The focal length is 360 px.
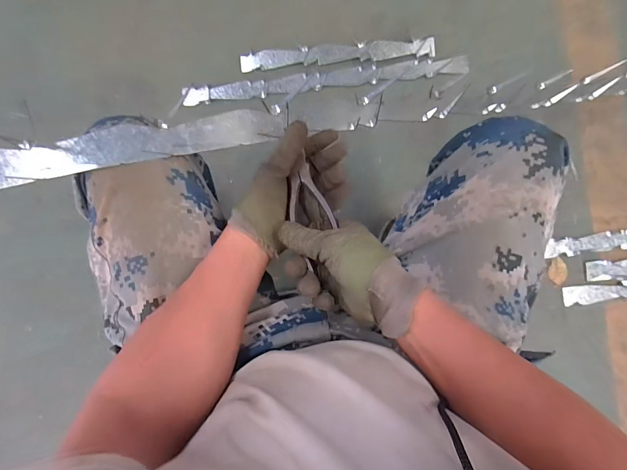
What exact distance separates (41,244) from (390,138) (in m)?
0.908

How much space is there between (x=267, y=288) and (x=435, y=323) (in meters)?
0.219

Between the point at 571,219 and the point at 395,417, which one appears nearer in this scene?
the point at 395,417

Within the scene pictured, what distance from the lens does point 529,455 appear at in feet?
0.851

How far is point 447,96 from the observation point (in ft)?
1.803

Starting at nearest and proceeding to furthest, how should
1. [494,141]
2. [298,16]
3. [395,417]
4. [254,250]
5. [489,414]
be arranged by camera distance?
[395,417] → [489,414] → [254,250] → [494,141] → [298,16]

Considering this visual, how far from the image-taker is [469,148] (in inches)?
17.88

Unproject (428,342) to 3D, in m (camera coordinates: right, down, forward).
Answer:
(0.101, 0.094, 0.321)

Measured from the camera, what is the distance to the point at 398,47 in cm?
83.4

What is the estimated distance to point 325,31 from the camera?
0.814 metres

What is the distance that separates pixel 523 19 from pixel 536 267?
717 mm

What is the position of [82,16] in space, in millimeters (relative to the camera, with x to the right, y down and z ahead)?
(-511, -482, 777)

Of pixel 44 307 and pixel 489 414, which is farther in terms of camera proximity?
pixel 44 307

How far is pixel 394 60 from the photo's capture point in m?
0.831

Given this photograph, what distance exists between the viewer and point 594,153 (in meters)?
0.837

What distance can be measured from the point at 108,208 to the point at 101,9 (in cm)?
68.2

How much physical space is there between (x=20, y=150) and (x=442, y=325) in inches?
17.40

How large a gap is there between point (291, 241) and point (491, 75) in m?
0.726

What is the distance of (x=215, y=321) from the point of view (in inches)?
13.17

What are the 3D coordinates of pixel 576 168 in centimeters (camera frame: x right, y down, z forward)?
(60.0, -15.1, 84.6)

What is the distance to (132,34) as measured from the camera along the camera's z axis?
2.641ft

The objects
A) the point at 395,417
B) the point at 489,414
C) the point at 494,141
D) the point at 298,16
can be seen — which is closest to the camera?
the point at 395,417

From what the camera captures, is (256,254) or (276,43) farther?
(276,43)
